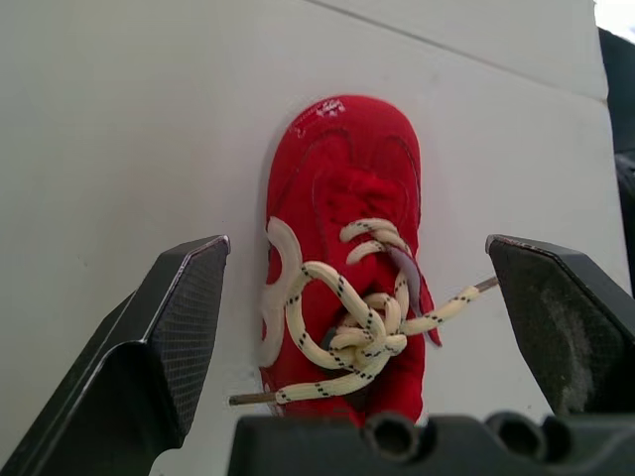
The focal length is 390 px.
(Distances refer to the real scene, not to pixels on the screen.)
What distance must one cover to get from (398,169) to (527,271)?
0.100 metres

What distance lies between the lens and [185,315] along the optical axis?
7.2 cm

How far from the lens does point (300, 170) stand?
0.533 feet

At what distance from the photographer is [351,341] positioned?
0.356 ft

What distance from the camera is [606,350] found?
6.0 centimetres

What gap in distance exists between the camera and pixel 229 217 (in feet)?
0.545

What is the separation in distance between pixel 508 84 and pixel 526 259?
8.00 inches

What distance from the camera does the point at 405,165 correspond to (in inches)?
6.95

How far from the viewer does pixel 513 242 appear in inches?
3.43

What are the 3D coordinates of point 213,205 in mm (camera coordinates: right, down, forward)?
(-45, -13, 167)

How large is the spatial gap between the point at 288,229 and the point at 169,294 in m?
0.086

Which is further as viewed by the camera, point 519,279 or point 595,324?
point 519,279

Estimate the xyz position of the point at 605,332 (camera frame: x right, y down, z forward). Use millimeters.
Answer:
(45, 15, 60)

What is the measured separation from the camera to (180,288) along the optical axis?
7.0cm

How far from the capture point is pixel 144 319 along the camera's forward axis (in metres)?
0.062

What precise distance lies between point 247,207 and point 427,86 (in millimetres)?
128

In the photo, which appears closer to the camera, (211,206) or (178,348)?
(178,348)

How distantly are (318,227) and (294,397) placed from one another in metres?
0.062

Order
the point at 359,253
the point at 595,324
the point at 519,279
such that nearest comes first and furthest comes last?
1. the point at 595,324
2. the point at 519,279
3. the point at 359,253

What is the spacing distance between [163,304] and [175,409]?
18 millimetres

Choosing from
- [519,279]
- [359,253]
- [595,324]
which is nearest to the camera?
[595,324]

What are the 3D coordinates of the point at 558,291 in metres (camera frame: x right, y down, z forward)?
(0.044, 0.010, 0.071)
